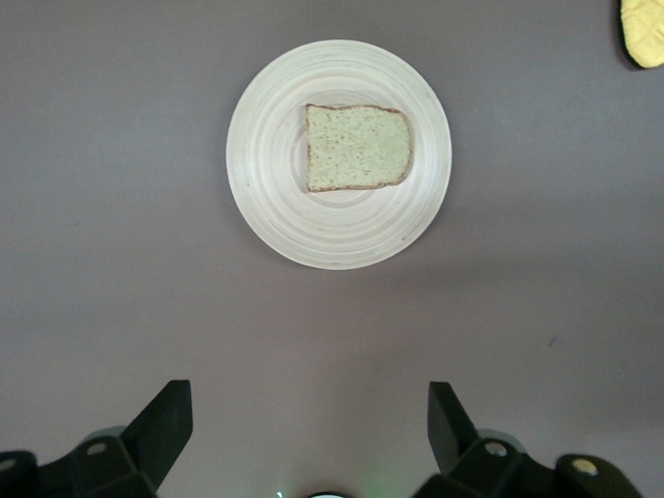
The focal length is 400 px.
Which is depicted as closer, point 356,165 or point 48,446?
point 356,165

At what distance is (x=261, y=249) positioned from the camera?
604 mm

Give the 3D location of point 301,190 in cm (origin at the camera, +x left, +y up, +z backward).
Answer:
(4.8, 9.0, -57.7)

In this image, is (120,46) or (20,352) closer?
(120,46)

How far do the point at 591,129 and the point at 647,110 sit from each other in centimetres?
8.2

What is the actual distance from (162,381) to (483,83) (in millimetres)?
662

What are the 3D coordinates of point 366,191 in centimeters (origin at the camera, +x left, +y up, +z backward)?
(-4.5, 8.9, -57.6)

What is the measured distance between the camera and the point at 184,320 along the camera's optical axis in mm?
619

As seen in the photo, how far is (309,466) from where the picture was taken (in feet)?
2.215

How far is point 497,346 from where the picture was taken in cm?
64.1

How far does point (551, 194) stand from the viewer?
59.5 cm

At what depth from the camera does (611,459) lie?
0.686m

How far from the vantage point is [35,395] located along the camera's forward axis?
0.638 meters

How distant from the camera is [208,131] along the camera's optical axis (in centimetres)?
56.9

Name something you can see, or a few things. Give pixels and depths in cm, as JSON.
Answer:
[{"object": "toast", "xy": [357, 147], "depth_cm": 54.7}, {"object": "plate", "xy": [270, 197], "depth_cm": 56.7}]

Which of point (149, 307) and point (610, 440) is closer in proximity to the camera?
point (149, 307)

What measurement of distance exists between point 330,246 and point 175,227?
23.0 centimetres
